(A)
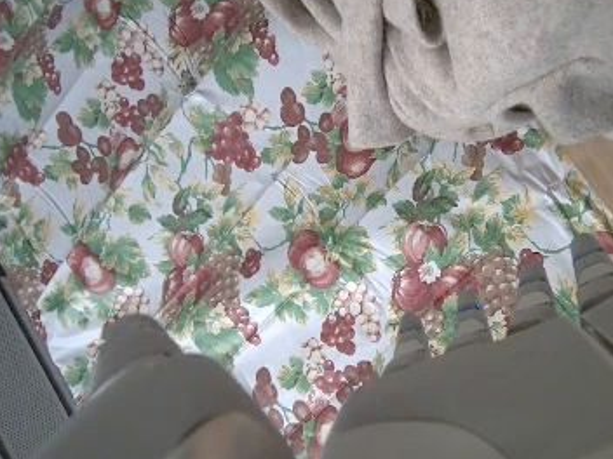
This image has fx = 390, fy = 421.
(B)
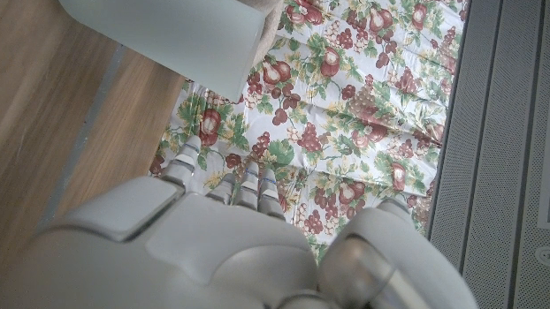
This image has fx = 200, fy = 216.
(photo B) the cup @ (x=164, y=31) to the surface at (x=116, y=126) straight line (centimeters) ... 21.4
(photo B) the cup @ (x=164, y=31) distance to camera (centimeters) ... 18.4
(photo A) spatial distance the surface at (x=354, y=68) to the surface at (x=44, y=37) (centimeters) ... 79.9
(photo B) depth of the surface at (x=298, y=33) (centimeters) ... 59.9
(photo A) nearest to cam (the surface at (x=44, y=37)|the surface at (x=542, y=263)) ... surface at (x=542, y=263)
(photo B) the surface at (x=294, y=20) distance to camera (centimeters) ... 60.5
